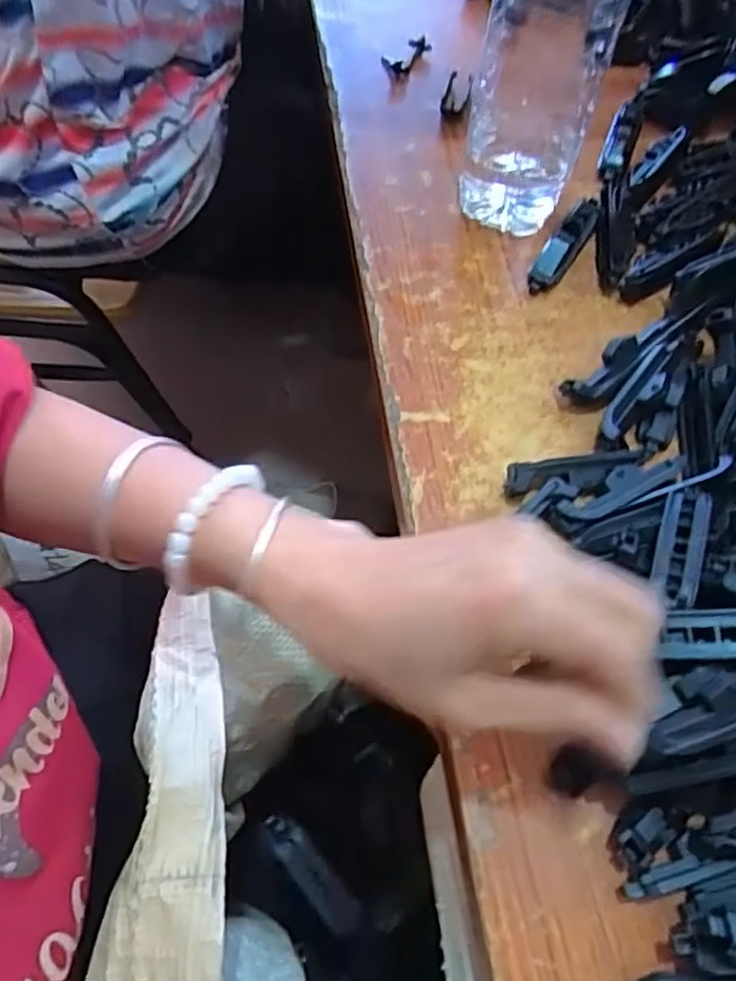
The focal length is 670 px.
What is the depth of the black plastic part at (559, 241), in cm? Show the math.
Opposite edges: (596, 199), (530, 294)
Real span ≈ 7.1 cm
Apparent span = √((596 − 530)² + (294 − 199)²) = 116 px
Distance from the camera = focal length × real span / apparent span = 670 × 7.1 / 116 = 41.0 cm
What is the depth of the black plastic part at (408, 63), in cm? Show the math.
Opposite edges: (386, 72), (430, 44)
Real span ≈ 3.9 cm
Apparent span = √((430 − 386)² + (72 − 44)²) = 52 px
Distance from the camera = focal length × real span / apparent span = 670 × 3.9 / 52 = 50.2 cm
